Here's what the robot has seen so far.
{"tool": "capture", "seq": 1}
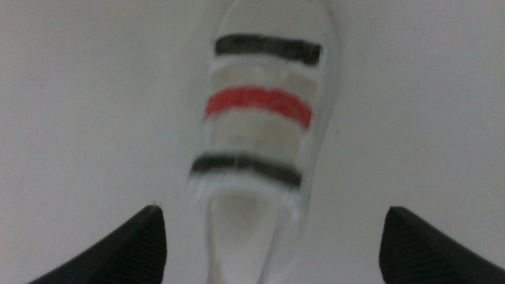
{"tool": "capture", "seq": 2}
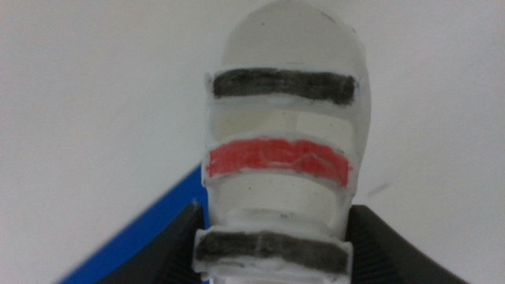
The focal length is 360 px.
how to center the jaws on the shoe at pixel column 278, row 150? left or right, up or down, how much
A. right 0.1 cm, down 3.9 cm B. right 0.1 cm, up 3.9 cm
B. right 0.1 cm, up 3.9 cm
